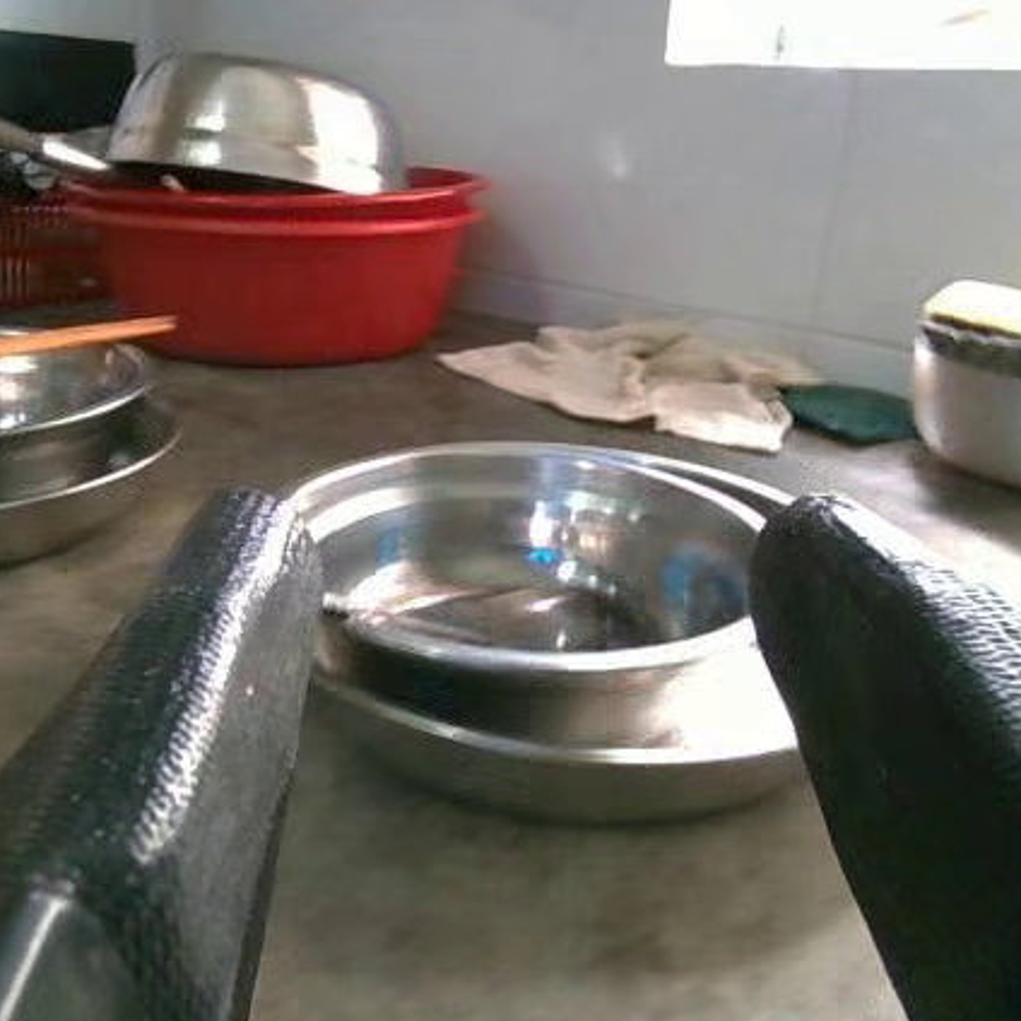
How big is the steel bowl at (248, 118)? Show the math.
Physical size ≈ 17.7 cm
Opposite edges: (124, 104), (399, 137)
Apparent size = √((399 − 124)² + (137 − 104)²) = 277 px
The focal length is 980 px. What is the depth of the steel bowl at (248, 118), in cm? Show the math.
Distance from the camera = focal length × physical size / apparent size = 980 × 17.7 / 277 = 62.6 cm
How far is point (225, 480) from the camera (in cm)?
41.9
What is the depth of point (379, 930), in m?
0.194
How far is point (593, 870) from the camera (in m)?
0.212
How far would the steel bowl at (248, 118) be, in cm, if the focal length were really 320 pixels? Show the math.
Distance from the camera = focal length × physical size / apparent size = 320 × 17.7 / 277 = 20.4 cm
